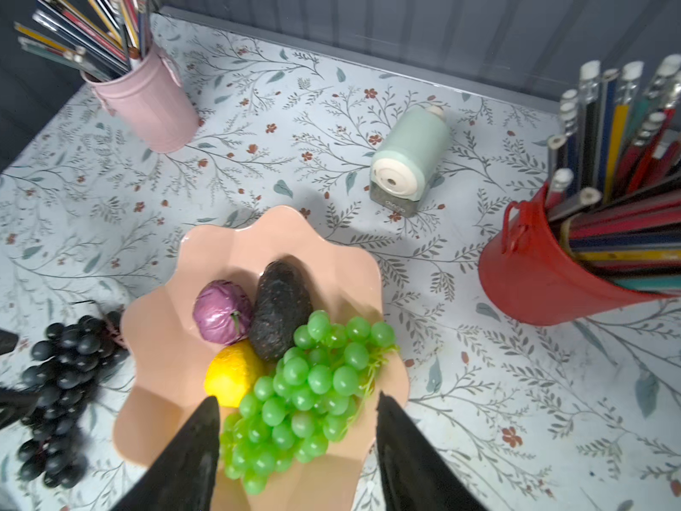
Q: From where the camera sits, does the surface at (x=606, y=497) lie nearer than the surface at (x=521, y=107)?
A: Yes
Q: Range to the surface at (x=7, y=336)? Give it in cm. Digits only.
A: 19.0
Q: Of the surface at (x=282, y=156) and the surface at (x=427, y=281), which has the smaller depth?
A: surface at (x=427, y=281)
